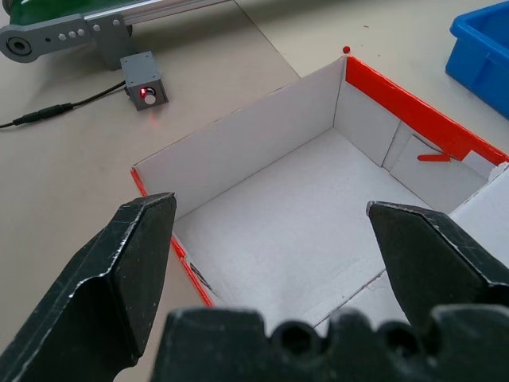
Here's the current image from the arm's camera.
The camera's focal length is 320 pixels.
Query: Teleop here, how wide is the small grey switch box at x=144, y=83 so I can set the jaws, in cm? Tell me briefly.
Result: The width of the small grey switch box at x=144, y=83 is 3.8 cm.
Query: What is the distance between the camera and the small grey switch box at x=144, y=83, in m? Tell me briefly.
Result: The small grey switch box at x=144, y=83 lies at roughly 0.339 m from the camera.
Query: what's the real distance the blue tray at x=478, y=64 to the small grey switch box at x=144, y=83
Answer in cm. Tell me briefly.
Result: The blue tray at x=478, y=64 and the small grey switch box at x=144, y=83 are 35.7 cm apart.
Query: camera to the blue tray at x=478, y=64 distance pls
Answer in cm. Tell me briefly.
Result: The blue tray at x=478, y=64 is at a depth of 33.3 cm.
